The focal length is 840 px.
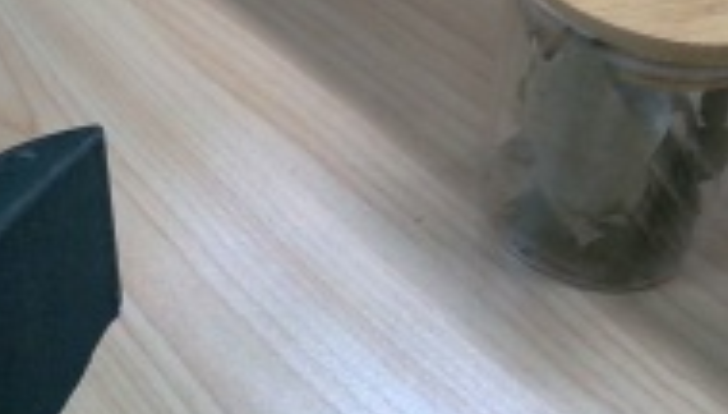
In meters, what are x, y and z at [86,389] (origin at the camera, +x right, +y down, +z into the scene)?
(-0.065, 0.042, 0.201)

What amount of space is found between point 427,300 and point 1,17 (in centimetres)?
18.4

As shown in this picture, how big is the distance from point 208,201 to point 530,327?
0.310 feet

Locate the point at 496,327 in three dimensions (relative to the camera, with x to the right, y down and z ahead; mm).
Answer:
(33, 30, 212)

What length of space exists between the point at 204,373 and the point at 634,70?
0.394ft

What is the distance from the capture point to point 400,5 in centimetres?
29.5

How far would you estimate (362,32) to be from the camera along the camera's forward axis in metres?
0.28

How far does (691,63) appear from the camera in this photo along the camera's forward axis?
0.515ft

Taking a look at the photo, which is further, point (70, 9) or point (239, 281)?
point (70, 9)

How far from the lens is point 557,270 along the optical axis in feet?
0.72

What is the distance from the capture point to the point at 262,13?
29.1 centimetres

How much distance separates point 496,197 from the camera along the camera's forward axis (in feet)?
0.74

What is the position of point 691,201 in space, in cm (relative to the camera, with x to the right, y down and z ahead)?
(7.8, -0.2, 19.8)

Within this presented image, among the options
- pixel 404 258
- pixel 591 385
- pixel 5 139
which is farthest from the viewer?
pixel 5 139

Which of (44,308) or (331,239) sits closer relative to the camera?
(44,308)

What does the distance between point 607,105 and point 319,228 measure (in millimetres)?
90

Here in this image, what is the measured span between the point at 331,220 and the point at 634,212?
0.08 meters

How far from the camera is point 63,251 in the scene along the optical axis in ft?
0.27

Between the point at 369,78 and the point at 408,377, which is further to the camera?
the point at 369,78

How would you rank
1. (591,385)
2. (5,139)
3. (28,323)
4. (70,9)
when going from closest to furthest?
1. (28,323)
2. (591,385)
3. (5,139)
4. (70,9)

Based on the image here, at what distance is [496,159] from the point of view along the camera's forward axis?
0.22 metres

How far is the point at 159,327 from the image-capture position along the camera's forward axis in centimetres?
21.2

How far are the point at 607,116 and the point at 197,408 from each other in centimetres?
11.3
